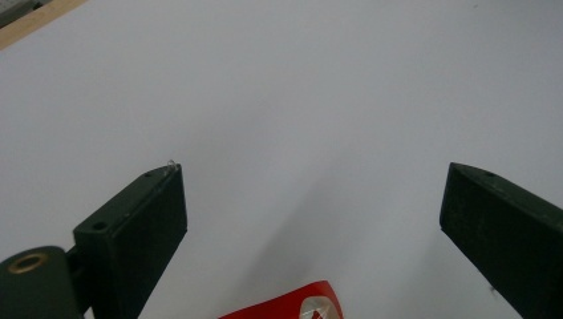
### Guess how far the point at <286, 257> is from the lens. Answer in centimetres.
About 15.5 centimetres

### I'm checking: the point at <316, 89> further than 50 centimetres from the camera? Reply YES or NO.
NO

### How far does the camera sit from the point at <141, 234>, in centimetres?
About 7.1 centimetres

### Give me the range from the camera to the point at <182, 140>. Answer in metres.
About 0.202 metres

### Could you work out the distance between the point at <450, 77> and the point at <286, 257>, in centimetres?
About 17.3 centimetres

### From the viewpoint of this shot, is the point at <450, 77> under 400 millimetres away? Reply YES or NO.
YES

